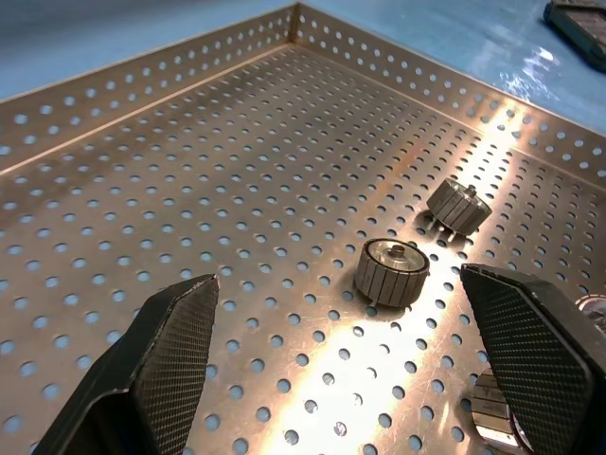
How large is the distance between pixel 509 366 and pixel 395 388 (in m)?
0.115

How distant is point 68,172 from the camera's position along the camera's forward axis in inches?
9.12

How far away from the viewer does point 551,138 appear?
334 millimetres

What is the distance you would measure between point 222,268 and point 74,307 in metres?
0.073

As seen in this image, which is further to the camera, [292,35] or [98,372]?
[292,35]

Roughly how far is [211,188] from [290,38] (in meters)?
0.240

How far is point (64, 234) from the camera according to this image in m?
0.203

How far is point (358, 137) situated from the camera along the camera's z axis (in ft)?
1.038

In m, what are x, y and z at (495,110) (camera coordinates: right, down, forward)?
(0.179, -0.112, 0.347)

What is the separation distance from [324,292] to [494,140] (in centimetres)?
25.8

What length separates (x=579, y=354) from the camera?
62mm

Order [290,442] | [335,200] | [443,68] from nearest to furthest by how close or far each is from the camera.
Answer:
1. [290,442]
2. [335,200]
3. [443,68]

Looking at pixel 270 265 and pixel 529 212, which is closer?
pixel 270 265

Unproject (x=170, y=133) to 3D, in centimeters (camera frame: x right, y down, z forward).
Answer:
(-9.7, -7.1, 27.3)

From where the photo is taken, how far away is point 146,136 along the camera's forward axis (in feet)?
0.874

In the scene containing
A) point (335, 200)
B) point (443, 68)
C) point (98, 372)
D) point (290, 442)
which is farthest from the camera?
point (443, 68)

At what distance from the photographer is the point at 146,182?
238 mm

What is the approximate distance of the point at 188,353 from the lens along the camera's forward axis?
0.083m

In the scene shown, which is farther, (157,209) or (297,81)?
(297,81)

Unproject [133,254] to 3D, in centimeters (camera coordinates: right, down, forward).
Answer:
(-9.3, 1.3, 20.3)

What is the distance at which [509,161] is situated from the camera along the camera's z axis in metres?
0.338

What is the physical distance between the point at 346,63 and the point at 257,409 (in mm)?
349

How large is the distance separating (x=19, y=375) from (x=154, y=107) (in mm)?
205
